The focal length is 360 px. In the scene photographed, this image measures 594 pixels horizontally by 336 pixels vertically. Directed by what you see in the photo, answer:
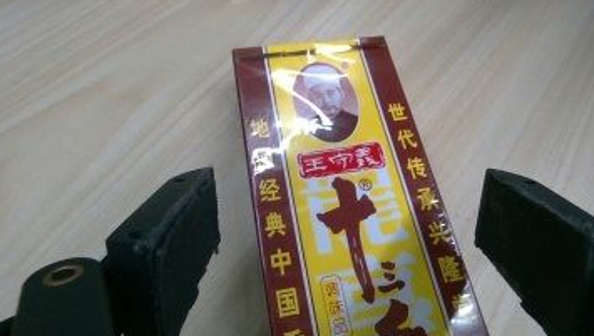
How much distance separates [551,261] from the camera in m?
0.07

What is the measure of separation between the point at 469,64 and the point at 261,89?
0.10m

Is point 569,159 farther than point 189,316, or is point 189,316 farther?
point 569,159

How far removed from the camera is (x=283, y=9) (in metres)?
0.18

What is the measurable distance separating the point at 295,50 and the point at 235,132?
40 mm

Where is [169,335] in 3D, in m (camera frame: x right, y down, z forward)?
(-0.024, 0.031, 0.069)

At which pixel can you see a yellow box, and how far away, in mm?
[355, 218], 109 mm

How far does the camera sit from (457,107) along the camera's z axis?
0.16 m

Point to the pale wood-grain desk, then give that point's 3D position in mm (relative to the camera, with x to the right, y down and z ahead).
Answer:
(87, 92), at (-85, -31, 151)

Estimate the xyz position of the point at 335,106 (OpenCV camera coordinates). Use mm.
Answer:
(13, -21, 125)

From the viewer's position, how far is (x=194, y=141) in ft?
0.47

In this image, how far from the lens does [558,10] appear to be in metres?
0.19

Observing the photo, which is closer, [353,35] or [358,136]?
[358,136]

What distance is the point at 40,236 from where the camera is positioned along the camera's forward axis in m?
0.13

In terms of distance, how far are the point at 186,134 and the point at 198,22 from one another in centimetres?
5.9

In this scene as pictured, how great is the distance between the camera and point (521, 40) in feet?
0.58

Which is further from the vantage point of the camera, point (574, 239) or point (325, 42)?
point (325, 42)

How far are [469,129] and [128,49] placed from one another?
15.2 cm

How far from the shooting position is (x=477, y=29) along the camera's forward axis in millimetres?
178
